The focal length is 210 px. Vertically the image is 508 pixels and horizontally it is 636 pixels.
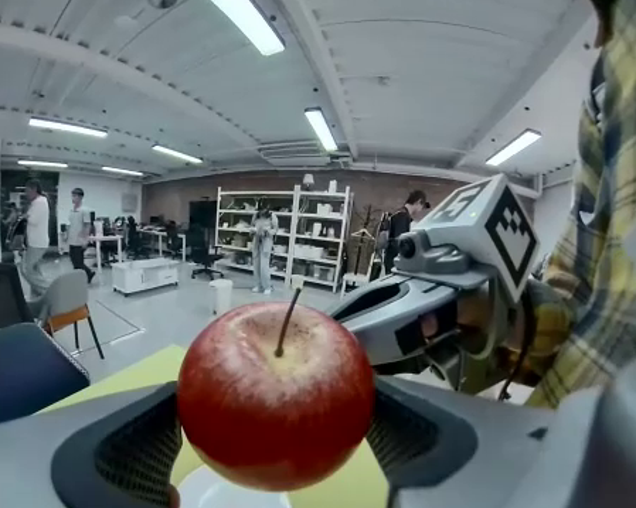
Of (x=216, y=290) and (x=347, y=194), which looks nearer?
(x=216, y=290)

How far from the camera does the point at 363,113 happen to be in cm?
292.2

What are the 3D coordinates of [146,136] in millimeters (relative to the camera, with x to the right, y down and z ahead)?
(-3260, -2513, 3185)

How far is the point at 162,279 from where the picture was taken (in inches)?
109.52

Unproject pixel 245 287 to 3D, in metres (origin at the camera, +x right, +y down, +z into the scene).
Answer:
(-1.263, 0.596, 3.584)

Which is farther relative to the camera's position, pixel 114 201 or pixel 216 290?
pixel 114 201

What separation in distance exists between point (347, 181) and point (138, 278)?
4200mm

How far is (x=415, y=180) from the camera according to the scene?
4.244 metres

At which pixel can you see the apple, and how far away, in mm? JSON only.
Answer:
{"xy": [275, 398], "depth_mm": 52}

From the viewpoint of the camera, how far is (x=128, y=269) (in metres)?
2.206

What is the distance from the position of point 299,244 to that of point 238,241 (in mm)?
1437

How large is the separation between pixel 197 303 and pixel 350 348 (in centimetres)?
303.7

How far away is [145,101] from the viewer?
214.2 centimetres

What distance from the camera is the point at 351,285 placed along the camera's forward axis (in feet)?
13.939

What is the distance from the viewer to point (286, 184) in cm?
465.2

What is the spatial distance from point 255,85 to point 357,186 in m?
2.709

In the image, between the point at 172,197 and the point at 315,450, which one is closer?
the point at 315,450

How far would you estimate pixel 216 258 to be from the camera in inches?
158.39
